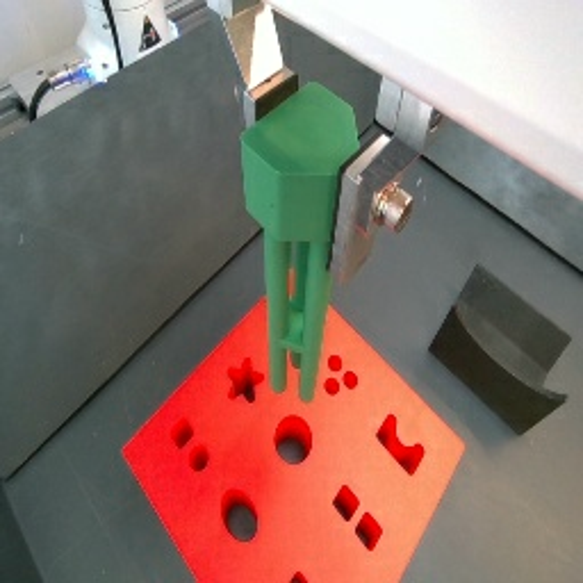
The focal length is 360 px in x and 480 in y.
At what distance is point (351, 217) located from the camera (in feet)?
0.393

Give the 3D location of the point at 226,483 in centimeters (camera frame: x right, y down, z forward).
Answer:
(-5.1, 12.6, 31.5)

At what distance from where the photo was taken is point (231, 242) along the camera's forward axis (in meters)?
0.481

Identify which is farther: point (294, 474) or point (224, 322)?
point (224, 322)

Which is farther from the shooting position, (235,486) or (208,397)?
(208,397)

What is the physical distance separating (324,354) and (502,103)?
1.046ft

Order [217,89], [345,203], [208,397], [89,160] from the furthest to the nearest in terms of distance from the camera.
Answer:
[217,89], [89,160], [208,397], [345,203]

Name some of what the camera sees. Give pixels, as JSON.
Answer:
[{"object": "red block", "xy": [297, 456]}]

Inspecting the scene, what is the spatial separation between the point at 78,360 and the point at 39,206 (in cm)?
12.6

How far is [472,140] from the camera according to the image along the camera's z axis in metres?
0.551

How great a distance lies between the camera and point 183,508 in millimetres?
305

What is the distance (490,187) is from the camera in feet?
1.792

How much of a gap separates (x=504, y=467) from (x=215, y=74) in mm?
485

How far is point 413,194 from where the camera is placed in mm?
556

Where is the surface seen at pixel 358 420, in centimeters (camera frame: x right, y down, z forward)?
(7.2, 9.2, 34.5)

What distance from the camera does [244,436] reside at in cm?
33.4

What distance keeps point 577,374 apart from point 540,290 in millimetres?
95

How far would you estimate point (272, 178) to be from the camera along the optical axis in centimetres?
12.7
